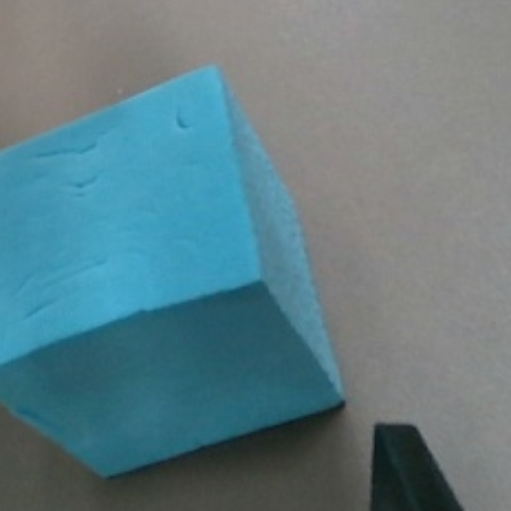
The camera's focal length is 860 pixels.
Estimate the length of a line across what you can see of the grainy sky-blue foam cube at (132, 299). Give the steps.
Actual span: about 8.1 cm
Edge pixels: (77, 122), (180, 452)
Apparent span = sqrt((180 - 77)^2 + (452 - 122)^2) = 346 px
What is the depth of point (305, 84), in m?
0.263
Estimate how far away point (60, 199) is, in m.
0.186
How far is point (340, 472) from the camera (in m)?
0.187
